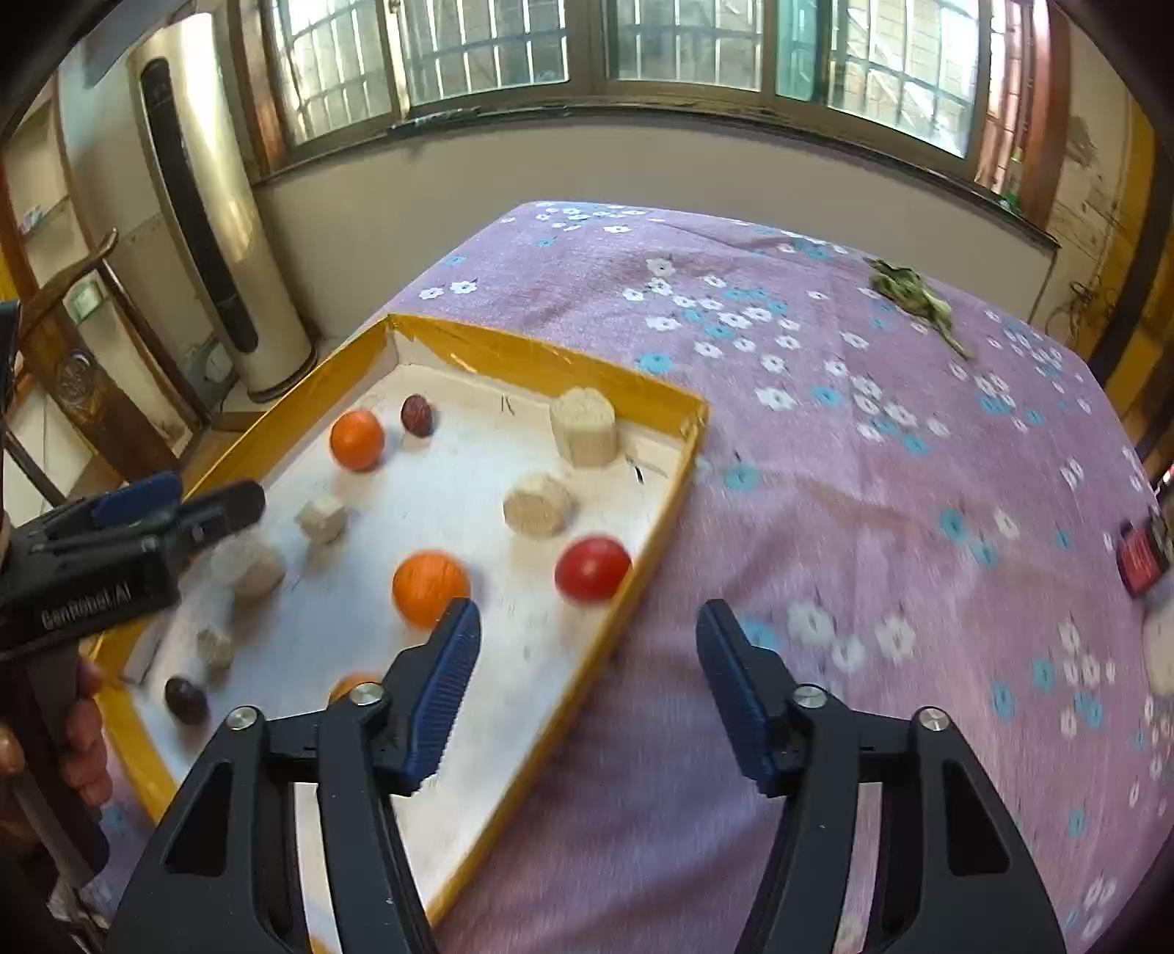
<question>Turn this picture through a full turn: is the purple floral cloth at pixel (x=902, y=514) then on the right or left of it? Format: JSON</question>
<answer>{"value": "right"}</answer>
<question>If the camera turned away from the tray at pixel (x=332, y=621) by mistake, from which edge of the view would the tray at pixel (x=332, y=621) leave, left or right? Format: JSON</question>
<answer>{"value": "left"}</answer>
